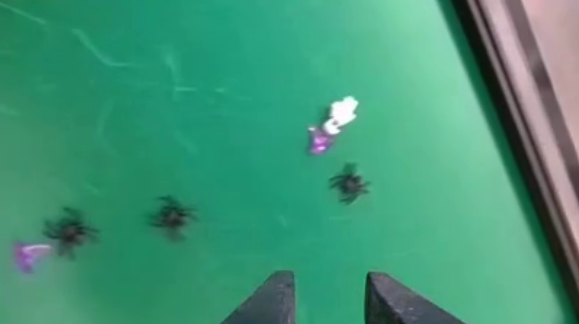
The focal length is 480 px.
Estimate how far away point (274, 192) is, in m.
0.367
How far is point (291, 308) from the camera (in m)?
0.094
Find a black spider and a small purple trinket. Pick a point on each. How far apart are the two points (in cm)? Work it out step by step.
Black spider: at (70, 233), depth ≈ 31.4 cm
Small purple trinket: at (28, 252), depth ≈ 30.5 cm
Gap across the image ≈ 2.6 cm
Depth gap = 31.4 − 30.5 = 0.9 cm
Straight-line distance = √(gap across the image² + depth gap²) = √(2.6² + 0.9²) = 2.8 cm
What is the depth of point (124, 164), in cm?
33.0
